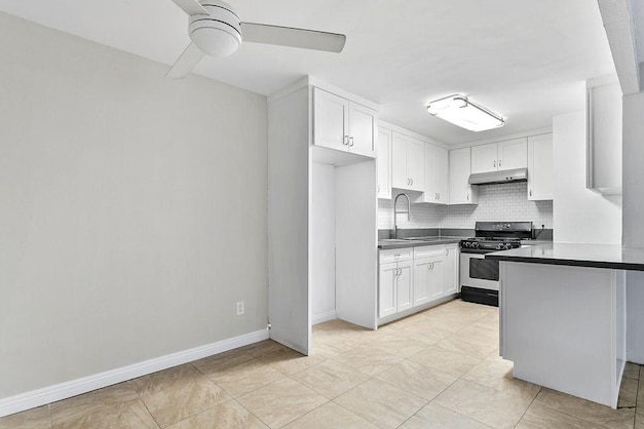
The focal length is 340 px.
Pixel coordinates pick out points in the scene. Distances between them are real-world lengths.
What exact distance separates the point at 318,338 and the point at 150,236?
1.80 metres

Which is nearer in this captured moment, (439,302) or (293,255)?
(293,255)

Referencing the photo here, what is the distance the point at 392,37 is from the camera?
7.58 feet

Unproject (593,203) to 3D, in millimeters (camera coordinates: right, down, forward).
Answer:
(2647, -105, 3333)

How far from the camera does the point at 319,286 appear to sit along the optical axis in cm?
382

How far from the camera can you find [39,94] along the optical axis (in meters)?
2.15

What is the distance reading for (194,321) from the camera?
284 cm

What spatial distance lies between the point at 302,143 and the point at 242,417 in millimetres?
2092

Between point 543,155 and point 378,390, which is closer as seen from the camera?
point 378,390

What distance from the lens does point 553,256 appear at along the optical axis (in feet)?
6.62

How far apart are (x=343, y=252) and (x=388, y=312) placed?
0.81m

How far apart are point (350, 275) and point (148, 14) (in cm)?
293

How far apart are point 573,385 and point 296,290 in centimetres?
207

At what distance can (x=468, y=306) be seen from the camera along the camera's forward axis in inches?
176

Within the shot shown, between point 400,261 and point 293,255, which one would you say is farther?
point 400,261

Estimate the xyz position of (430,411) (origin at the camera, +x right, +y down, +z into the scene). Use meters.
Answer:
(0.65, 1.17, 2.03)

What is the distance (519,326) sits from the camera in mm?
2365

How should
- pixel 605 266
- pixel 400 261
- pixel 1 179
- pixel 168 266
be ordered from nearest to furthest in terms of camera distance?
1. pixel 605 266
2. pixel 1 179
3. pixel 168 266
4. pixel 400 261

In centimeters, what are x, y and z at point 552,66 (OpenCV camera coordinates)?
(183, -118, 272)

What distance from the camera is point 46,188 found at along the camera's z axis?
2.17 meters

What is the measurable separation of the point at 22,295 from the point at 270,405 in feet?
5.47

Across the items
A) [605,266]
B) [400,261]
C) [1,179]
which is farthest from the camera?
[400,261]

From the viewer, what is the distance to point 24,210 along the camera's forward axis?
2094mm
